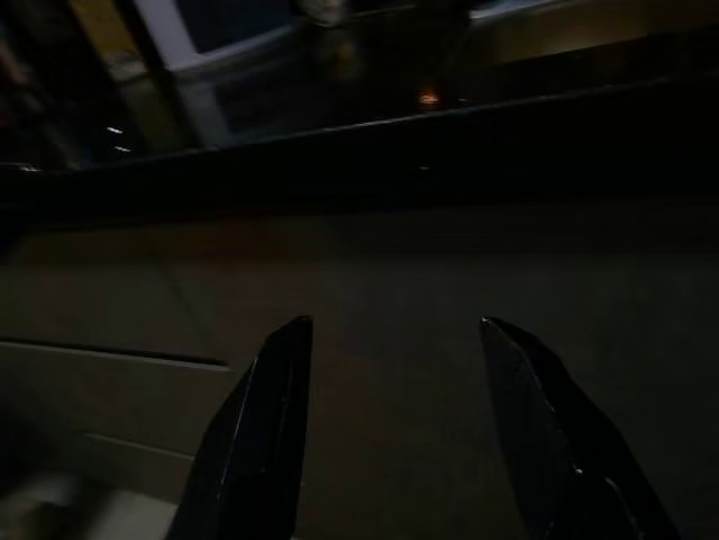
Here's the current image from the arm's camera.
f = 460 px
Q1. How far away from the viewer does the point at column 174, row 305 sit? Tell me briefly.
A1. The distance from the camera to the point at column 174, row 305 is 49.5 centimeters.

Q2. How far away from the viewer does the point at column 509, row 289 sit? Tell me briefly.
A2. The distance from the camera to the point at column 509, row 289 is 31.4 centimeters.

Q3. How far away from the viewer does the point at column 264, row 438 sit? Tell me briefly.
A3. The distance from the camera to the point at column 264, row 438 is 7.1 centimeters.

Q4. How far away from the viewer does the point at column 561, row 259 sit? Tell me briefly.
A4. The distance from the camera to the point at column 561, row 259 is 28.6 centimeters.

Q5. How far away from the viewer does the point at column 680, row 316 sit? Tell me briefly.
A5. The distance from the camera to the point at column 680, row 316 is 28.1 centimeters.

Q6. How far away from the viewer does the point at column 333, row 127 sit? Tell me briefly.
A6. The distance from the camera to the point at column 333, row 127 is 27.1 centimeters.

